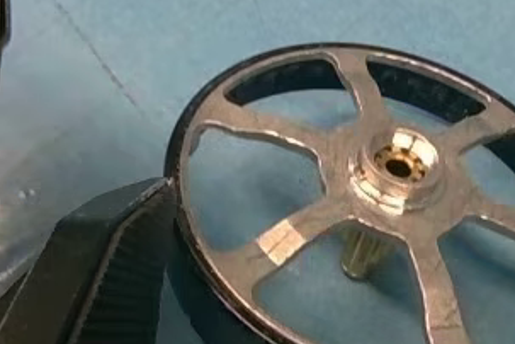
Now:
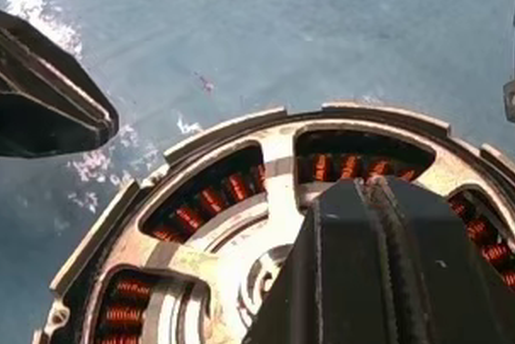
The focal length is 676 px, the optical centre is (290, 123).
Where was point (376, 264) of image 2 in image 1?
on the gripper
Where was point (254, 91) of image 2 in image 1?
out of view
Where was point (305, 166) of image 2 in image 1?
out of view
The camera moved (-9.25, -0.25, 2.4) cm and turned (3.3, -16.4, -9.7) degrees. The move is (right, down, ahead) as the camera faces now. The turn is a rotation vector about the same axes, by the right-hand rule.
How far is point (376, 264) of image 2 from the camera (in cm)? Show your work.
In image 1: it moves with the camera, so can't triangulate
Depth by eye: about 7.3 cm
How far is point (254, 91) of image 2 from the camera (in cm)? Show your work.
In image 1: out of view, so can't triangulate
Depth by eye: about 20.3 cm
